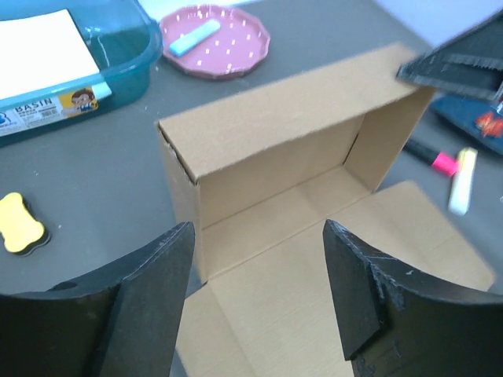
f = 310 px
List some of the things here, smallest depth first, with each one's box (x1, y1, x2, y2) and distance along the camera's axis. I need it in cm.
1. yellow sponge eraser: [0, 192, 46, 254]; 32.6 cm
2. cardboard box: [158, 45, 494, 377]; 33.8 cm
3. yellow and white tube: [448, 148, 478, 216]; 42.7 cm
4. white paper: [0, 9, 99, 101]; 44.3 cm
5. pink and black marker: [403, 138, 459, 177]; 45.5 cm
6. light blue eraser: [169, 20, 221, 57]; 50.8 cm
7. red strawberry: [475, 112, 494, 130]; 51.5 cm
8. teal plastic bin: [0, 0, 162, 146]; 52.0 cm
9. pink polka dot plate: [160, 5, 270, 80]; 55.0 cm
10. white paper: [376, 0, 503, 46]; 66.5 cm

